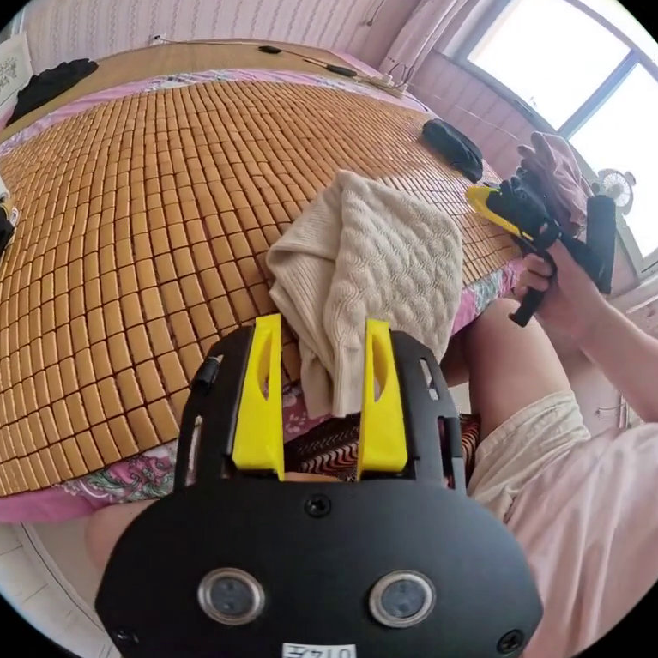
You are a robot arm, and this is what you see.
From the look of it, the bamboo mat @ (127, 222) is 25.5 cm from the camera.
From the lens, the black garment @ (453, 141) is about 64.8 cm away.
Along the camera's viewing axis, the spot at pixel (429, 448) is 6.6 cm out.
In camera coordinates, the spot at pixel (129, 291) has a depth of 23.6 cm.
The estimated depth of the spot at pixel (153, 341) from the camera is 23.3 cm.
From the look of it, the spot at pixel (192, 273) is 27.7 cm from the camera.
